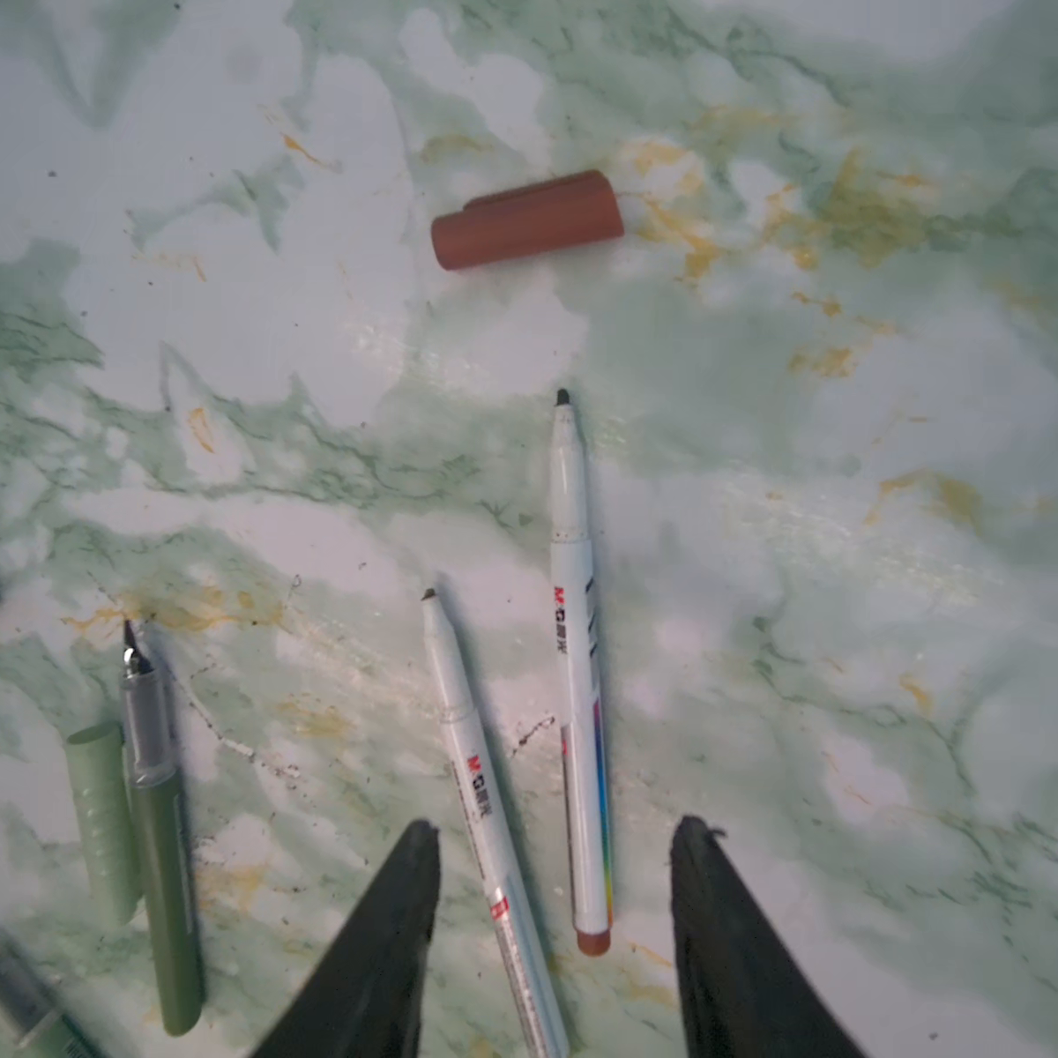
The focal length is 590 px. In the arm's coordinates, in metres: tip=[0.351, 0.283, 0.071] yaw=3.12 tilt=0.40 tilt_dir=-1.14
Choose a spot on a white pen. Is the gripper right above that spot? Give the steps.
White pen: pixel (570, 534)
Where the gripper would land: (580, 717)
Error right in the image ≈ -0.002 m
Error up in the image ≈ 0.041 m
Image right, in the arm's axes = (cos(yaw), sin(yaw)) = (cos(3.12), sin(3.12)) = (-1.000, 0.022)
Image up, in the arm's axes = (-sin(yaw), cos(yaw)) = (-0.022, -1.000)
Move = error right × image right + error up × image up = -0.002 × (-1.000, 0.022) + 0.041 × (-0.022, -1.000) = (0.001, -0.041) m
Target = tip + move = (0.351, 0.283) + (0.001, -0.041) = (0.352, 0.242) m
Distance to move = √(0.001² + (-0.041)²) = 0.041 m
Lined up (within 0.02 m)? 0.041 ≥ 0.02, so no
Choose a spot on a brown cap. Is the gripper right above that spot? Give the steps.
Brown cap: pixel (553, 214)
Where the gripper would land: (580, 717)
Error right in the image ≈ -0.005 m
Error up in the image ≈ 0.107 m
Image right, in the arm's axes = (cos(yaw), sin(yaw)) = (cos(3.12), sin(3.12)) = (-1.000, 0.022)
Image up, in the arm's axes = (-sin(yaw), cos(yaw)) = (-0.022, -1.000)
Move = error right × image right + error up × image up = -0.005 × (-1.000, 0.022) + 0.107 × (-0.022, -1.000) = (0.003, -0.107) m
Target = tip + move = (0.351, 0.283) + (0.003, -0.107) = (0.354, 0.176) m
Distance to move = √(0.003² + (-0.107)²) = 0.107 m
Lined up (within 0.02 m)? 0.107 ≥ 0.02, so no
